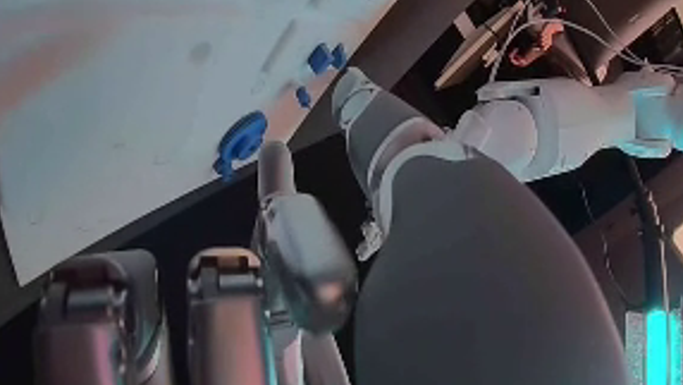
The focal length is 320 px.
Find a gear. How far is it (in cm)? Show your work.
Location: (237, 151)
Edge pixels: (214, 169), (264, 118)
Size in pixels = sqrt((264 - 214)**2 + (169 - 118)**2) = 71 px
Actual size ~ 7.3 cm
Depth = focal length * actual size / size in pixels = 320 * 7.3 / 71 = 32.9 cm
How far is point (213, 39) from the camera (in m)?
0.185
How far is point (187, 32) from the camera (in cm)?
16.3
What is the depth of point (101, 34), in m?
0.115
